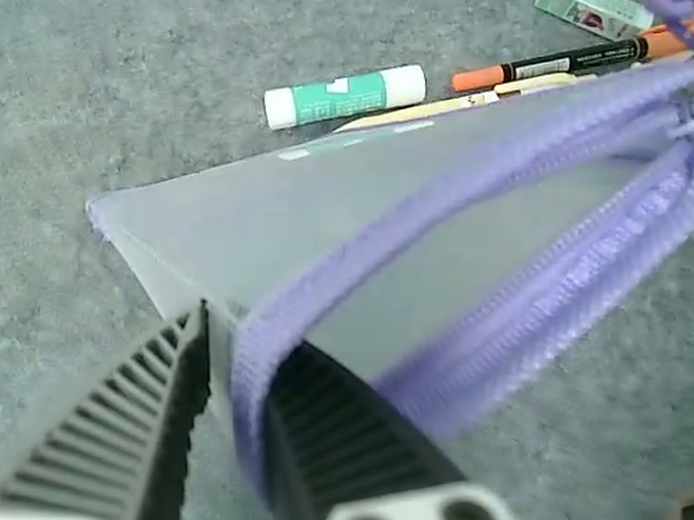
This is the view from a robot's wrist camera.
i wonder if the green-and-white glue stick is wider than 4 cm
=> No.
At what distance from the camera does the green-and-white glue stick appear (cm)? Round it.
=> 32 cm.
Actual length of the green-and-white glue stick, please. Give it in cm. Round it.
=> 8 cm.
